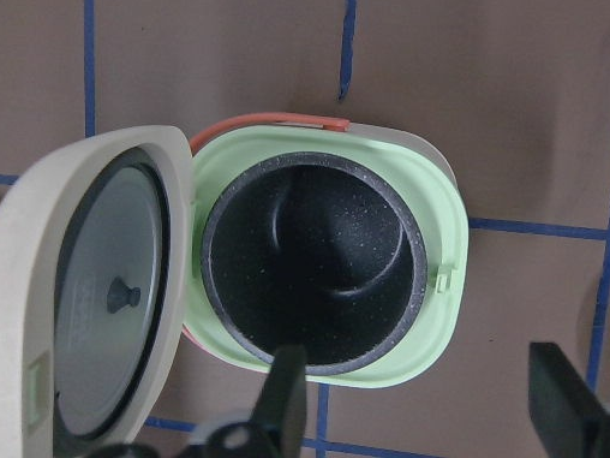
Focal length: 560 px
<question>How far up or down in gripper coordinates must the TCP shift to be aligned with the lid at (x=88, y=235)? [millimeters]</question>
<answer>Move 21mm up.</answer>
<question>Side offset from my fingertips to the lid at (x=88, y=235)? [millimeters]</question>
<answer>My estimate is 141mm left.</answer>
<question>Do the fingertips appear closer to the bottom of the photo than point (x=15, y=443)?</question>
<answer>No.</answer>
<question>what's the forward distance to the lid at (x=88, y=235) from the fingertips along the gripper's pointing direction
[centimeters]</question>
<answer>The lid at (x=88, y=235) is 9.2cm ahead.</answer>
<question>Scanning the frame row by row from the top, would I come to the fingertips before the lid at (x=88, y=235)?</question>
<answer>No.</answer>
